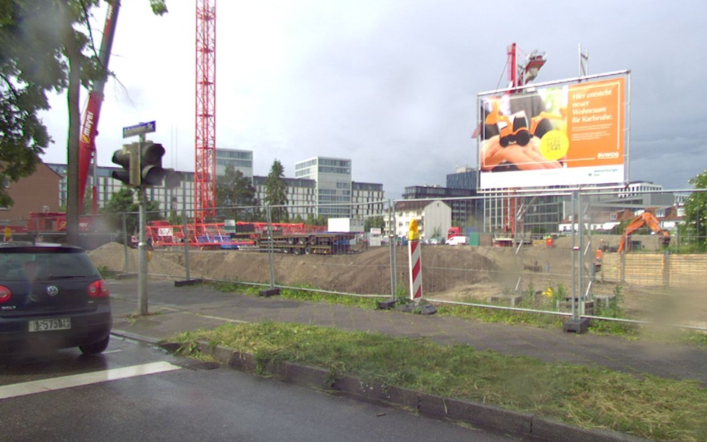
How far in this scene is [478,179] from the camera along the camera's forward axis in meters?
12.0

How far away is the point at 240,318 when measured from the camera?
9463 mm

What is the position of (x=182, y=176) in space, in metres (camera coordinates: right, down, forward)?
(-3.17, -0.79, 10.43)

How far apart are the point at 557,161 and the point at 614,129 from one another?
1175 mm

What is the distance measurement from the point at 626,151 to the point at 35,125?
1821 cm

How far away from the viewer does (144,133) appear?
9.89 m

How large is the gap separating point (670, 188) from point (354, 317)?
5007 mm

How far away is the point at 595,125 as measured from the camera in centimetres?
1049

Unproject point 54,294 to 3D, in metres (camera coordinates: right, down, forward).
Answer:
(-3.10, 0.74, 5.87)

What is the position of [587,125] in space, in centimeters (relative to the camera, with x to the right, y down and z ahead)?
(449, -179, 1058)

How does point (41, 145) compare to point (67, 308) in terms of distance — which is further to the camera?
point (41, 145)

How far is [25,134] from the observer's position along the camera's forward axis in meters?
18.6

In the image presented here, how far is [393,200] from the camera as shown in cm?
1031

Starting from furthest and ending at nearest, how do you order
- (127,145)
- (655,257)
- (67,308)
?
(655,257), (127,145), (67,308)

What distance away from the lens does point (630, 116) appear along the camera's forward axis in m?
10.2

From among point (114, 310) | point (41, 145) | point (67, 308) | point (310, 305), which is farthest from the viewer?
point (41, 145)

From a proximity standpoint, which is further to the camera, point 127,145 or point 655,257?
point 655,257

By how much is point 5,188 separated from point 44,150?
2417mm

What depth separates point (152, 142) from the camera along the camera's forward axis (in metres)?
10.1

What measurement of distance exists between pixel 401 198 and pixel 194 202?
73291 millimetres

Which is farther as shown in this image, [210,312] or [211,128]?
[211,128]

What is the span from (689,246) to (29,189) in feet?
249

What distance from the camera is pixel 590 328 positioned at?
794cm
